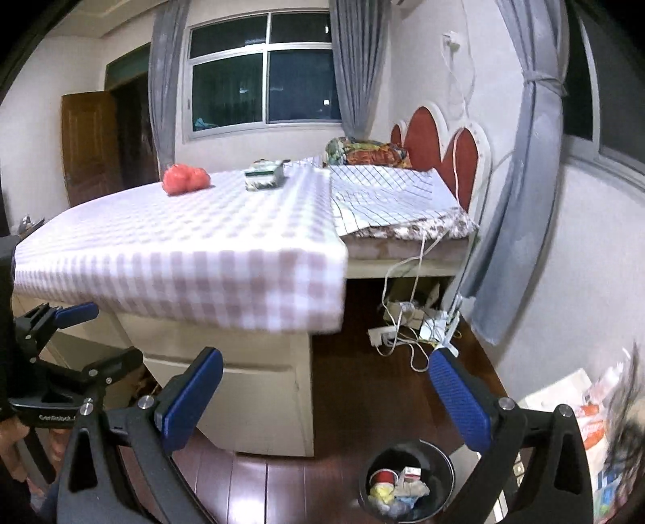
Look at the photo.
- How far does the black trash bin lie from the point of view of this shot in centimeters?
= 48.1
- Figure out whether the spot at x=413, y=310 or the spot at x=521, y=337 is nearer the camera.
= spot at x=521, y=337
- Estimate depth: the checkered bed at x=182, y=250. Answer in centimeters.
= 22.0
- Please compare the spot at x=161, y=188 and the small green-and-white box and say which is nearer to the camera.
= small green-and-white box
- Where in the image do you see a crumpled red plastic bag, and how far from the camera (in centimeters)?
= x=186, y=178, 42.1 cm
